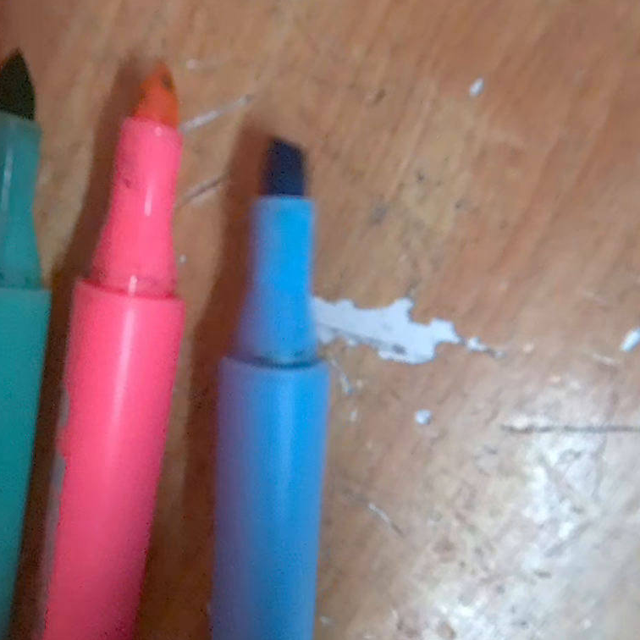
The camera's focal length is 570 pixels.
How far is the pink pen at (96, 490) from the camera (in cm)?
7.7
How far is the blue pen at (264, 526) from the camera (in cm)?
8.2
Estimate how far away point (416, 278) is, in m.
0.082
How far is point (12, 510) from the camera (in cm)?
8.4
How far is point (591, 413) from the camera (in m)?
0.085
